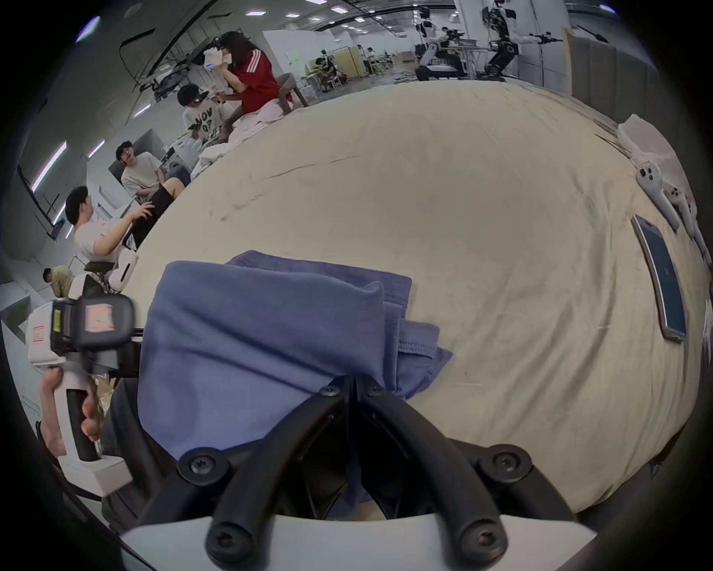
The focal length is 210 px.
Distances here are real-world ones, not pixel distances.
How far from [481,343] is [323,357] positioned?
0.309ft

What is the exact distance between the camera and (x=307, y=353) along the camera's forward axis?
123 millimetres

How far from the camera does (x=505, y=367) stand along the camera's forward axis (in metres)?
0.097

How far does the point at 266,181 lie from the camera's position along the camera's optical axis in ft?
1.026

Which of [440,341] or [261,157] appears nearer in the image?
[440,341]

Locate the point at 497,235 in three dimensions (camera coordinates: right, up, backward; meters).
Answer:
(0.110, 0.040, -0.138)

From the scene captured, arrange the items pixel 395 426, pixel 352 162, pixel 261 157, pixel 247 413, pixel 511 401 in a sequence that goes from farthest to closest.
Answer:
1. pixel 261 157
2. pixel 352 162
3. pixel 247 413
4. pixel 511 401
5. pixel 395 426

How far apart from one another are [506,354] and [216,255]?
12.77 inches

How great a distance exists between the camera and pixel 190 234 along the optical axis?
0.336 m

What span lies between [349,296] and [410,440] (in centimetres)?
8.6

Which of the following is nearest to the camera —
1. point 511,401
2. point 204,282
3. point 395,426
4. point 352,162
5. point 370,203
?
point 395,426

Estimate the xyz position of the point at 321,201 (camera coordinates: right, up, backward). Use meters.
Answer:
(-0.040, 0.096, -0.225)

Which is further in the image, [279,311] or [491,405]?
[279,311]

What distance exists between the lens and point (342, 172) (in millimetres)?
247

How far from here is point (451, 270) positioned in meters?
0.137

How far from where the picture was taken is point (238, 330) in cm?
13.7

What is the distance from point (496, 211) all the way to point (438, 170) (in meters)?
0.085

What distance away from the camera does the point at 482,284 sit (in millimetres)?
124

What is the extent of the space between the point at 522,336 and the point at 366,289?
10.3 cm

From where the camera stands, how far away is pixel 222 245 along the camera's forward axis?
251 millimetres

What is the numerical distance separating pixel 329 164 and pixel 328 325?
248 millimetres

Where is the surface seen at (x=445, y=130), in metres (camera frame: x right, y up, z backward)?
(0.134, 0.236, -0.246)

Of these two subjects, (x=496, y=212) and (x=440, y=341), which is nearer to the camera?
(x=440, y=341)
